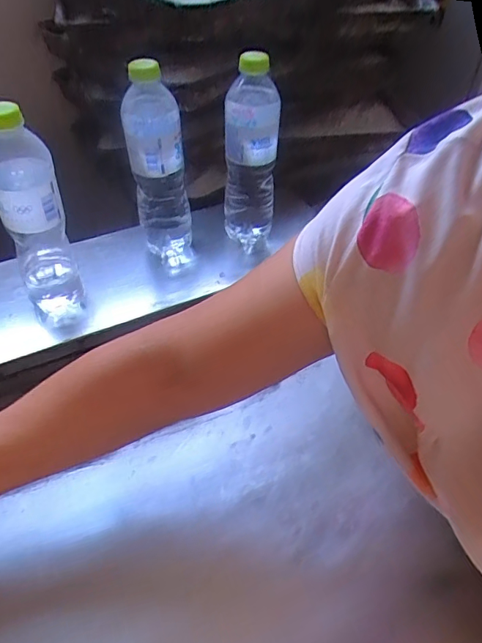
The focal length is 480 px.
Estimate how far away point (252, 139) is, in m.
0.574
